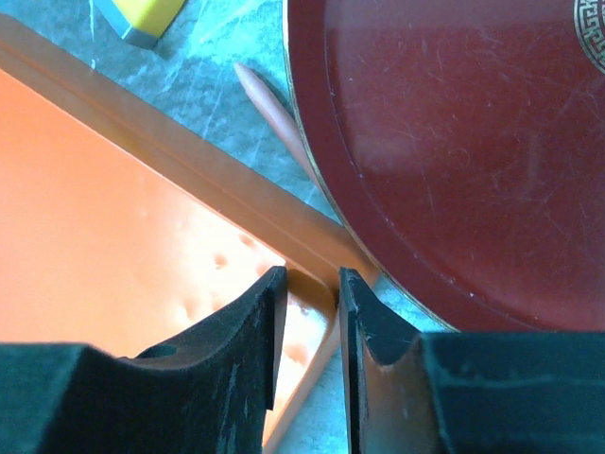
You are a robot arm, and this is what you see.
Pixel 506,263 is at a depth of 17.7 cm.
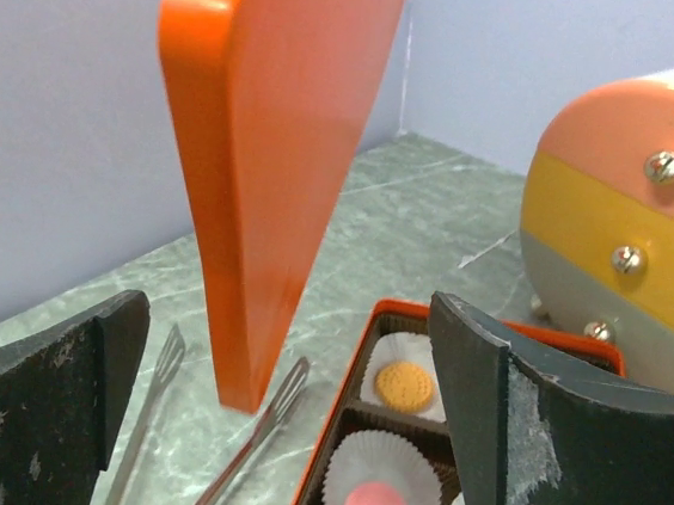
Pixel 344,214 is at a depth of 68.3 cm.
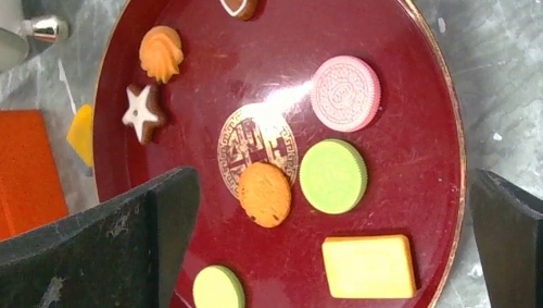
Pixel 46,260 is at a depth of 8.5 cm.
